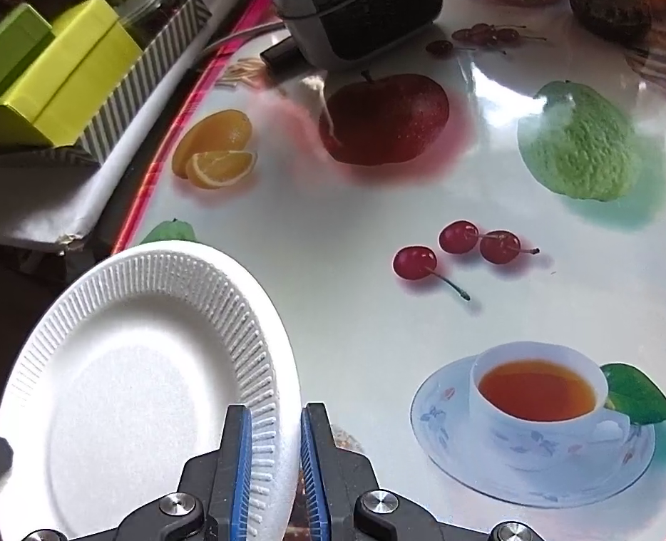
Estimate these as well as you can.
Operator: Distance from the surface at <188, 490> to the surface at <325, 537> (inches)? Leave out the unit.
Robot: 1.2
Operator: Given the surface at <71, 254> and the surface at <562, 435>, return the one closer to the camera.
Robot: surface at <562, 435>
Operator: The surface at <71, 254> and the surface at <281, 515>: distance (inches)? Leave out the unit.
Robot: 12.7
